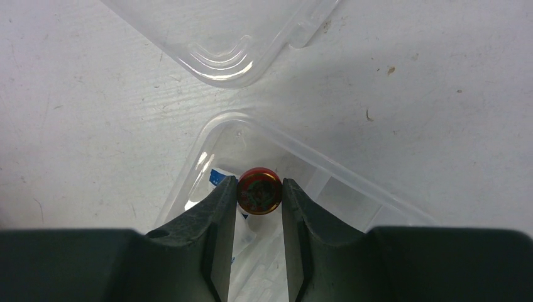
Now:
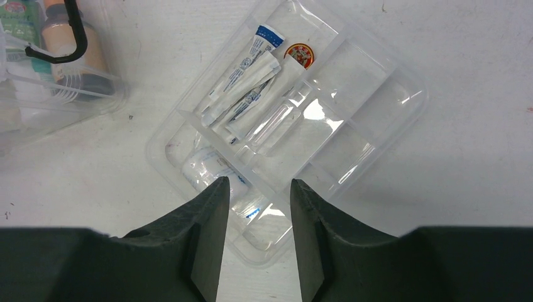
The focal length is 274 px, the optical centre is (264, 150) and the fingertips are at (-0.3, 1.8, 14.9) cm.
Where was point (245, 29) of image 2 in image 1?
[193, 176]
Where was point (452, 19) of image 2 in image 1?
[456, 120]
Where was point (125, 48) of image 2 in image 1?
[17, 212]
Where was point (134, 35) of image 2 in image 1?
[26, 193]
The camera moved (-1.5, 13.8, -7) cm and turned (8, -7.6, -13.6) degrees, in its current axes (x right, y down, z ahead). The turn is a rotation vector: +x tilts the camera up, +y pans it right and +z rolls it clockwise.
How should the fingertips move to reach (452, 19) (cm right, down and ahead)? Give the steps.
Match in image 1: (456, 120)
Lens distortion: small
With the camera's turn undone = (456, 120) rotated by (-8, 7.6, 13.6) degrees = (515, 213)
Shift in y = 213 − 19 = 194 px
Pixels from centre = 213 − 150 = 63 px
Depth = (focal length × move down − pixels from centre × move ahead) / shift = (274 × 13.8 − 63 × (-7)) / 194 = (3781.2 − (-441)) / 194 = 4222.2 / 194 = 21.8 cm
Right of the camera ≈ 15.2 cm
Down from the camera ≈ -10.6 cm
From the fingertips = (right, down, depth) − fingertips = (15.2, -10.6, 21.8) − (-0.3, 1.8, 14.9) = (15.5, -12.4, 6.9) cm
Would the fingertips close on that exact spot? no
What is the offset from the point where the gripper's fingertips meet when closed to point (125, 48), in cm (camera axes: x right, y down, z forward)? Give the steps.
Match in image 1: (17, 212)
Lens distortion: small
With the camera's turn undone = (17, 212) rotated by (-8, 7.6, 13.6) degrees = (60, 192)
Shift in y = 192 − 48 = 144 px
Pixels from centre = 192 − 150 = 42 px
Depth = (focal length × move down − pixels from centre × move ahead) / shift = (274 × 13.8 − 42 × (-7)) / 144 = (3781.2 − (-294)) / 144 = 4075.2 / 144 = 28.3 cm
Right of the camera ≈ -14.5 cm
Down from the camera ≈ -10.6 cm
From the fingertips = (right, down, depth) − fingertips = (-14.5, -10.6, 28.3) − (-0.3, 1.8, 14.9) = (-14.2, -12.4, 13.4) cm
Would the fingertips close on that exact spot? no
